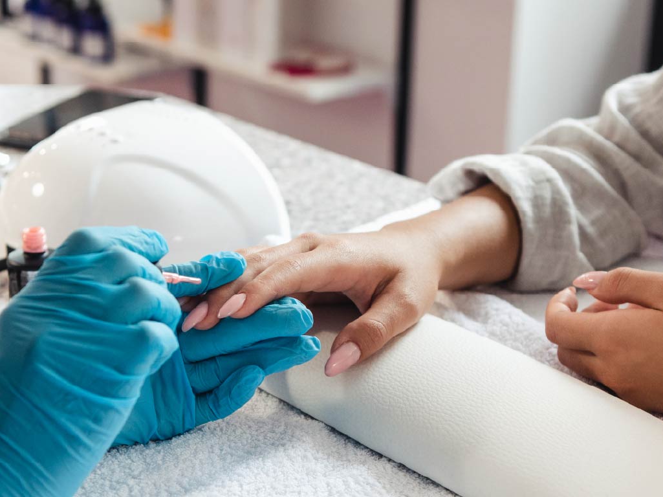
Prompt: How long does the white uv nail lamp @ <145, 182> measure from end to end (cm)? Just the number.
Response: 16.7

Prompt: How far off is the white uv nail lamp @ <145, 182> from whoever took this picture (cm)? Just the number.
Response: 86.8

Prompt: Camera-to-black tablet @ <63, 117> range (cm)? Just the number.
Response: 118.3

